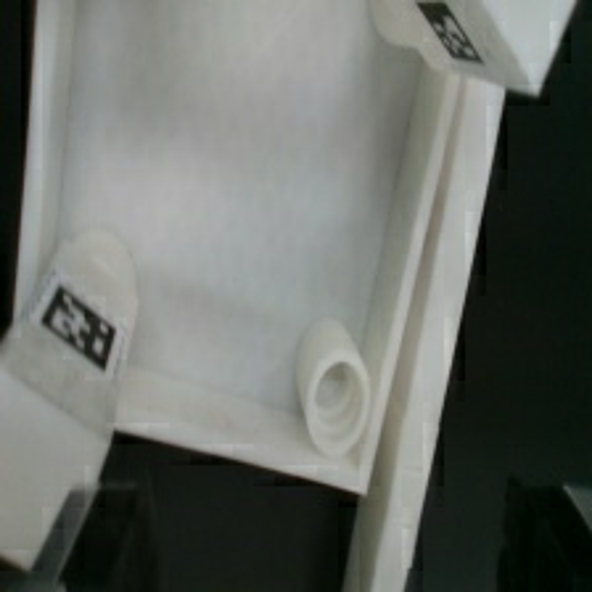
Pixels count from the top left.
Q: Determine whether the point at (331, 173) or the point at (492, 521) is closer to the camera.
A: point at (331, 173)
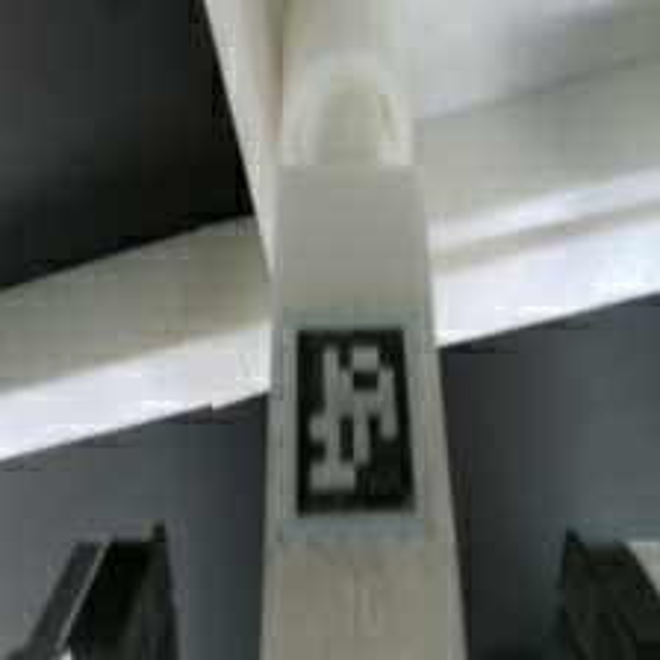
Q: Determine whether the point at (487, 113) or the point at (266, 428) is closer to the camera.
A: point at (487, 113)
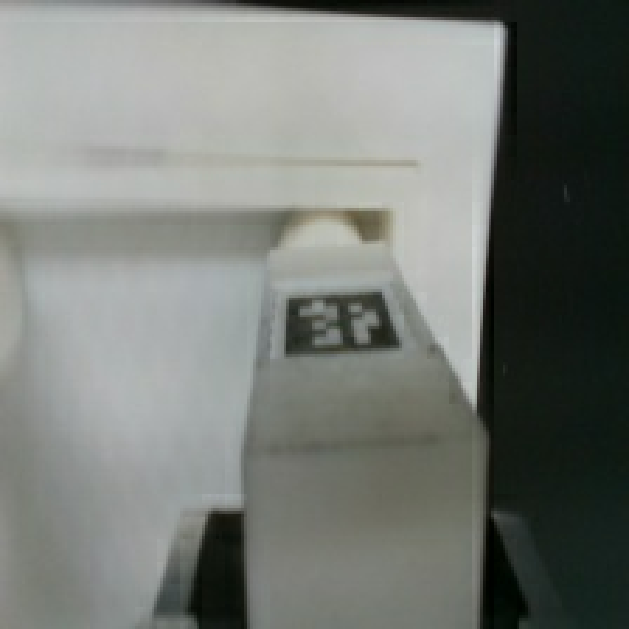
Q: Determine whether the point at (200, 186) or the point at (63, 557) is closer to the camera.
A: point at (200, 186)
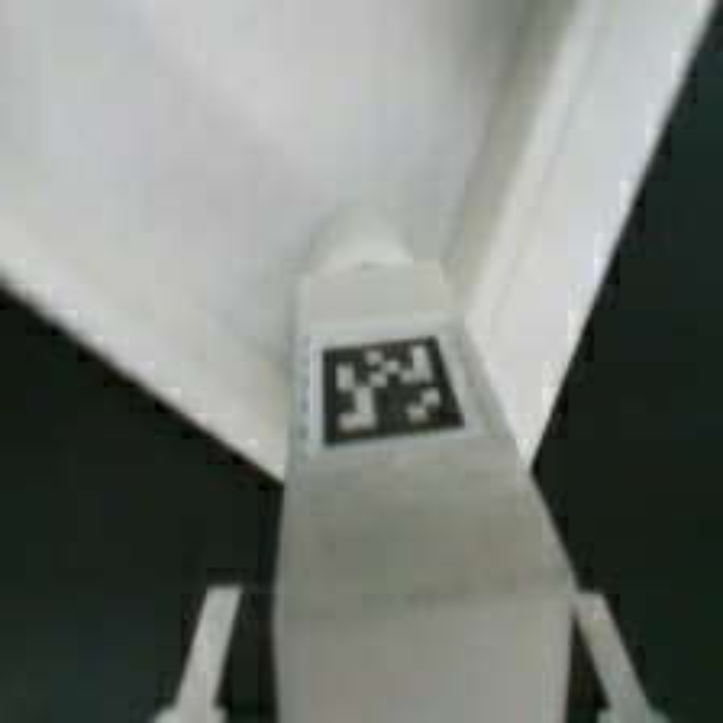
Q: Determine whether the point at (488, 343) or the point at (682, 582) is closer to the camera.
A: point at (488, 343)
